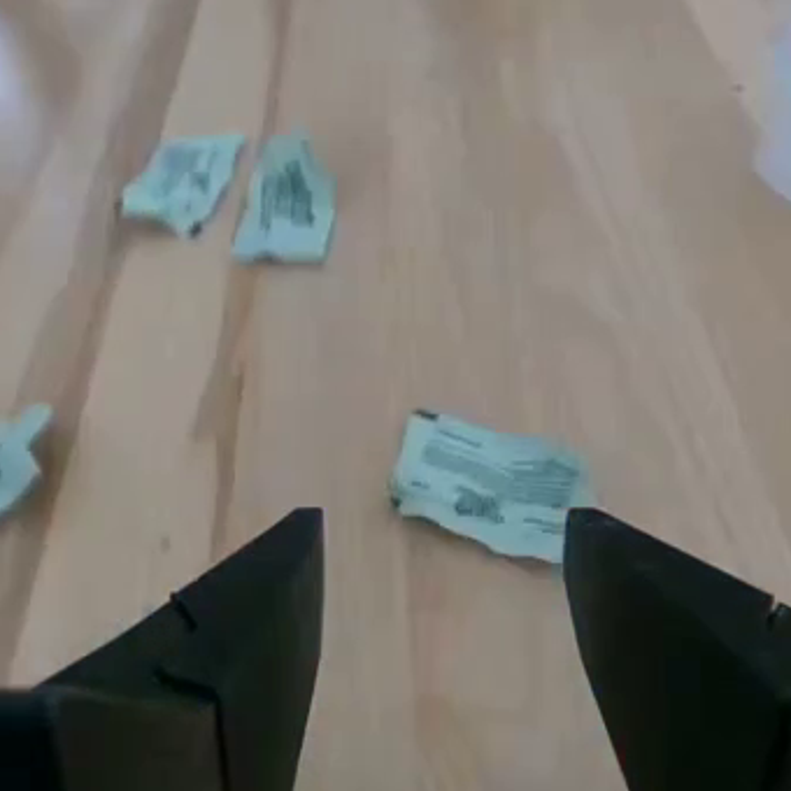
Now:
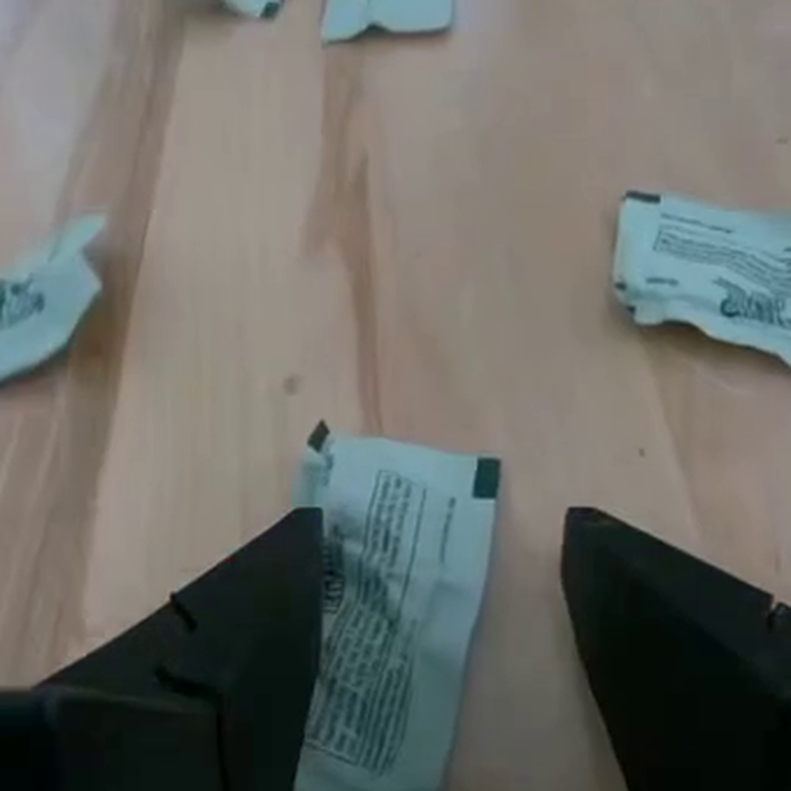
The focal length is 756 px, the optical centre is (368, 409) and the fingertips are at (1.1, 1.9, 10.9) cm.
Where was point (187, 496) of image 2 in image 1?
[84, 623]
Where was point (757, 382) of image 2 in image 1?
[470, 565]
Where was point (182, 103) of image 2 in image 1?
[121, 309]
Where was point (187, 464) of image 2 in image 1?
[87, 599]
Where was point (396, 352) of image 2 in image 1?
[240, 525]
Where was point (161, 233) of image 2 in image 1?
[91, 418]
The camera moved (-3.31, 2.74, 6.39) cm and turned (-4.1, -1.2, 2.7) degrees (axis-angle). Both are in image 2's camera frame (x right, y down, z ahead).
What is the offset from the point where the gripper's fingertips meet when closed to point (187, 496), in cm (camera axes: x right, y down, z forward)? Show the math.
In image 1: (84, 623)
Lens distortion: small
Corrected for the turn = (84, 623) rotated by (4.1, 1.2, -2.7) degrees = (116, 577)
Parallax in y = 577 - 496 = 81 px
Pixels from centre = 577 - 409 = 168 px
Depth = (focal length * move down - pixels from centre * move ahead) / parallax = (756 * 2.74 - 168 * 6.39) / 81 = (2071.44 - 1073.52) / 81 = 997.92 / 81 = 12.3 cm
Right of the camera = (x - centre x) * depth / focal length = (187 - 368) * 12.3 / 756 = -2.9 cm
Down from the camera = (y - centre y) * depth / focal length = (496 - 409) * 12.3 / 756 = 1.4 cm
Offset = (right, down, depth) - fingertips = (-2.9, 1.4, 12.3) - (1.1, 1.9, 10.9) = (-4.0, -0.5, 1.4) cm
Between the fingers? maybe
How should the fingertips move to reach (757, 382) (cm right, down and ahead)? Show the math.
In image 1: (470, 565)
Lens distortion: small
Corrected for the turn = (470, 565) rotated by (4.1, 1.2, -2.7) degrees = (491, 504)
Parallax in x = 491 - 757 = -266 px
Pixels from centre = 491 - 368 = 123 px
Depth = (focal length * move right - pixels from centre * move ahead) / parallax = (756 * (-3.31) - 123 * 6.39) / (-266) = (-2502.36 - 785.97) / (-266) = -3288.33 / (-266) = 12.4 cm
Right of the camera = (x - centre x) * depth / focal length = (757 - 368) * 12.4 / 756 = 6.4 cm
Down from the camera = (y - centre y) * depth / focal length = (382 - 409) * 12.4 / 756 = -0.4 cm
Offset = (right, down, depth) - fingertips = (6.4, -0.4, 12.4) - (1.1, 1.9, 10.9) = (5.3, -2.3, 1.5) cm
Between the fingers? no
